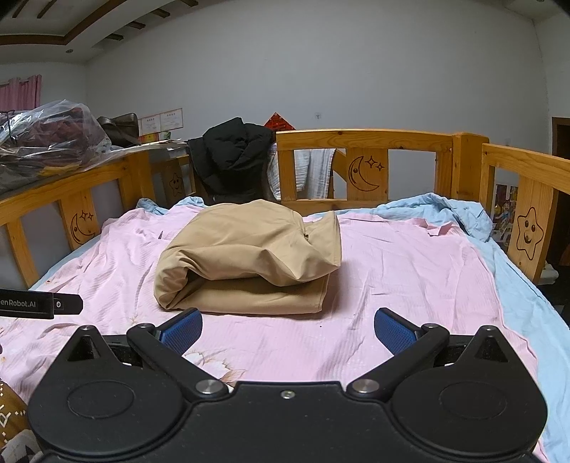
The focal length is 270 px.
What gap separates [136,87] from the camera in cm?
212.7

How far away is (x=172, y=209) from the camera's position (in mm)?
732

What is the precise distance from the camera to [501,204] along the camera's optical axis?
204.1 centimetres

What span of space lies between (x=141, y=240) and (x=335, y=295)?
1.541 ft

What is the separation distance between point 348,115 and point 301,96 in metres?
0.41

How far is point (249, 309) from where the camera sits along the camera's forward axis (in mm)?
360

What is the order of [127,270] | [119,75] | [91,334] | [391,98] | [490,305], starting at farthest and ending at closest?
[119,75], [391,98], [127,270], [490,305], [91,334]

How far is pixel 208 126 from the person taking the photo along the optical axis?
85.28 inches

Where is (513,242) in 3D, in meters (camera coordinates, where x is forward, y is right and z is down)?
(0.412, 0.480, -0.005)

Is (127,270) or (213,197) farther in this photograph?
(213,197)

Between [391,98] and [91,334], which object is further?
[391,98]

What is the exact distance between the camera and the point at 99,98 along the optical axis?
87.94 inches

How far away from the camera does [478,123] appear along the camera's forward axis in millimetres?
1648

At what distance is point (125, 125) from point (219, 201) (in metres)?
0.49

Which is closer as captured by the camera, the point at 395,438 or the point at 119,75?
the point at 395,438

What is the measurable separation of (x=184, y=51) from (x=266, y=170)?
1.98m

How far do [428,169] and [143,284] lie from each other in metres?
2.18

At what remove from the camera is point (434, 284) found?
1.257ft

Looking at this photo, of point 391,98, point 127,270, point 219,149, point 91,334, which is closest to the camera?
point 91,334

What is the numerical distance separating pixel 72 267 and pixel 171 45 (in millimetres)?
2583

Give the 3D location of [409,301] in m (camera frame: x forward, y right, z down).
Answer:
(0.360, 0.180, 0.086)

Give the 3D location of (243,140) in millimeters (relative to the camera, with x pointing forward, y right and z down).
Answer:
(997, -176, -416)

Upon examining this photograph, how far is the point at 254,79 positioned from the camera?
1926 mm
